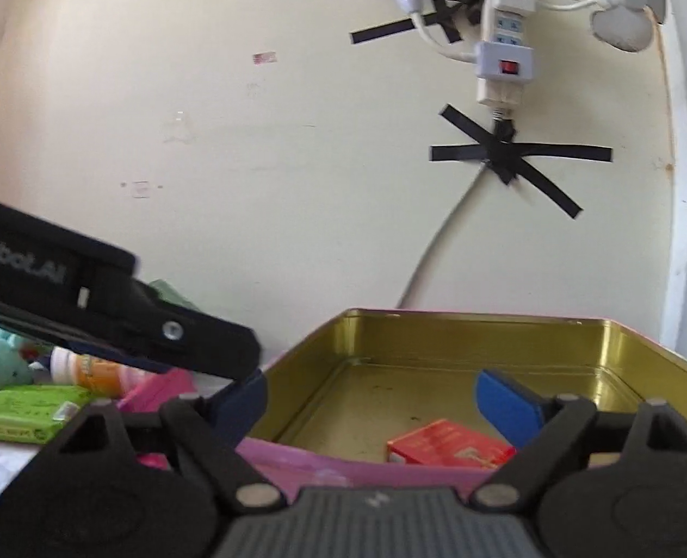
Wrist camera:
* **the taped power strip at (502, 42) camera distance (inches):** 15.4
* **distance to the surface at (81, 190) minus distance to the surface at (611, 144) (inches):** 7.4
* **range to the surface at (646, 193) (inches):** 16.2
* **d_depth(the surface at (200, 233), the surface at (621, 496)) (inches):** 20.0
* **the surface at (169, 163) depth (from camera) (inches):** 21.7
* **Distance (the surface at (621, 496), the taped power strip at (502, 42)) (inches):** 19.1
